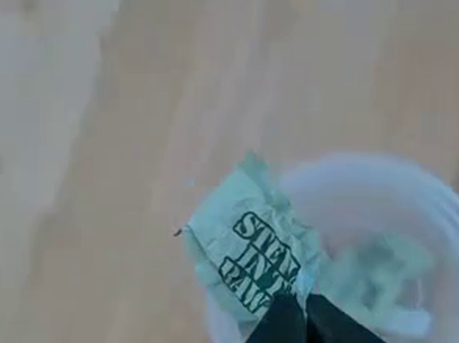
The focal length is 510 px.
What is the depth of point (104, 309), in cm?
25.0
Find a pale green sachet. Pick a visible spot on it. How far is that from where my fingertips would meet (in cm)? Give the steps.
Where the fingertips would meet: pixel (296, 311), depth ≈ 11.0 cm
Pale green sachet: pixel (256, 254), depth ≈ 11.6 cm
Ahead = object depth − fingertip depth = 11.6 − 11.0 = 0.6 cm
Right of the fingertips ≈ -0.8 cm
Down from the fingertips ≈ -1.2 cm
Straight-line distance = √(ahead² + right² + down²) = √(0.6² + (-0.8)² + (-1.2)²) = 1.6 cm
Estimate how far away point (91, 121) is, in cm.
26.0
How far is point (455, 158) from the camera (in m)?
0.234
